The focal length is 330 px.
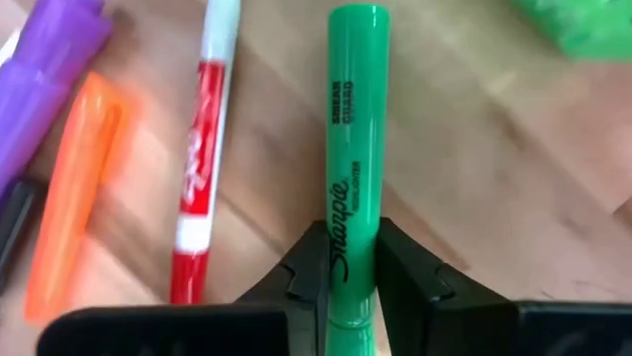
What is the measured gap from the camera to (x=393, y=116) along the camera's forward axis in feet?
0.299

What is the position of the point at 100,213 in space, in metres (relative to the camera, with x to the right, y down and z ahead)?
(-0.069, 0.011, 0.105)

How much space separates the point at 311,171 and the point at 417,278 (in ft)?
0.147

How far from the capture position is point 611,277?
90 millimetres

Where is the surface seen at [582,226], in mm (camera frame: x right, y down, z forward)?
(75, 14, 89)

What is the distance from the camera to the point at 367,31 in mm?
77

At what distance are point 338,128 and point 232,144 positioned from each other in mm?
34

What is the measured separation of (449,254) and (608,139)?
5.3 cm

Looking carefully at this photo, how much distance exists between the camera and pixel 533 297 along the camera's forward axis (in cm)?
9.3

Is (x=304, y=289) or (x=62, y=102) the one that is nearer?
(x=304, y=289)

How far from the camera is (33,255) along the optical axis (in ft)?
0.343

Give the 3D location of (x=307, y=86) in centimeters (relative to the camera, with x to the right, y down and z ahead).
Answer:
(-0.2, -2.6, 9.4)

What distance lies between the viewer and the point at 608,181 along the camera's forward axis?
8.7 cm

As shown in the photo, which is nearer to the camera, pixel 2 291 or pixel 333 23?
pixel 333 23

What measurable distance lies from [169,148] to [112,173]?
21mm

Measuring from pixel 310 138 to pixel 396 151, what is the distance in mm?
25

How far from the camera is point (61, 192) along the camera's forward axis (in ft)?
0.311

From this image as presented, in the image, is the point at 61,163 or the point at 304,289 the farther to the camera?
the point at 61,163

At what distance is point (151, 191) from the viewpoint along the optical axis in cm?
10.2

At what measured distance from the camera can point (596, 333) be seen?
0.036 metres
